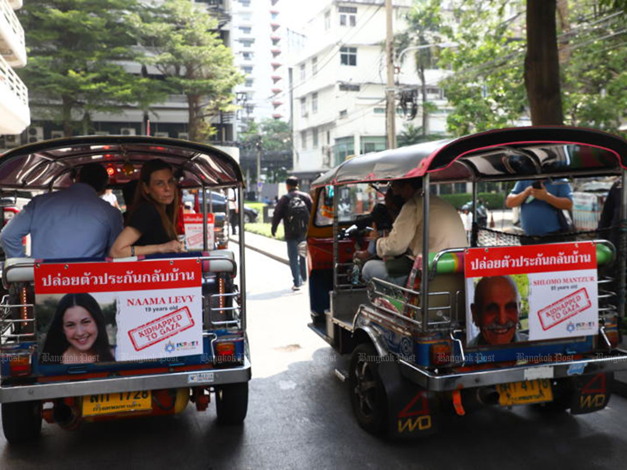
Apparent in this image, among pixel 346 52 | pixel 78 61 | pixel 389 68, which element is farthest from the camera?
pixel 346 52

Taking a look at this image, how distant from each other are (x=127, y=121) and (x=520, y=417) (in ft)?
124

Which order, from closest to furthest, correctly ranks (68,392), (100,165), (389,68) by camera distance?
(68,392) < (100,165) < (389,68)

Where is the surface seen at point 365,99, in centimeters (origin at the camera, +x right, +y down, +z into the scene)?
(392, -1028, 4481)

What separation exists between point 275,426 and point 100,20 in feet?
93.3

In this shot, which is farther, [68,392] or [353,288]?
[353,288]

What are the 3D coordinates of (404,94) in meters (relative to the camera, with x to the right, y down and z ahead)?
(4.46, -6.90, 29.00)

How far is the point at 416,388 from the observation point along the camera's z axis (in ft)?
13.0

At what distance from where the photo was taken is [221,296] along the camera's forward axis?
4031mm

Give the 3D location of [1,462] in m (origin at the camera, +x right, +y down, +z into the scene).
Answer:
(-2.07, 1.50, 3.88)

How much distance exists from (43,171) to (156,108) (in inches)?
1379

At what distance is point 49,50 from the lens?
2860 centimetres

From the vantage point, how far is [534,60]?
762cm

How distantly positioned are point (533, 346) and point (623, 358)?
606mm

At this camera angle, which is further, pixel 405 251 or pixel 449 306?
pixel 405 251

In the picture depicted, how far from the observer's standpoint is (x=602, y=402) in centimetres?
423

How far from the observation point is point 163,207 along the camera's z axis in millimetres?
4527

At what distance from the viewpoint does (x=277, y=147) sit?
7322cm

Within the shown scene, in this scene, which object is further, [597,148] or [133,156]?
[133,156]

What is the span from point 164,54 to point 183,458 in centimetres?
3016

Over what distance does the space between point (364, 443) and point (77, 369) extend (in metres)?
2.01

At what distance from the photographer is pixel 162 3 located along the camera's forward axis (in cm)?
3537

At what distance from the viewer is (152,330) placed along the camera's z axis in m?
3.81
